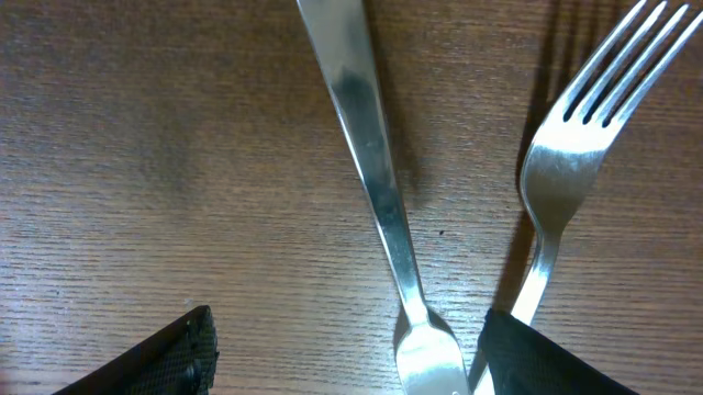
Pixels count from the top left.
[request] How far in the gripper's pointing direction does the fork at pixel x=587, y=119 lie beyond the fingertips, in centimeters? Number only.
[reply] 3.8
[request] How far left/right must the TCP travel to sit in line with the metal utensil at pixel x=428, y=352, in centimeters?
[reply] right 3.1
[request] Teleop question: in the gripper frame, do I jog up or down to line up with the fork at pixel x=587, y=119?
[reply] up
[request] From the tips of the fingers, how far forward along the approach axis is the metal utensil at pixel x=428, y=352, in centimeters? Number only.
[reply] 2.9
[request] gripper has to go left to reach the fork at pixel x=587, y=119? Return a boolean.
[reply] false
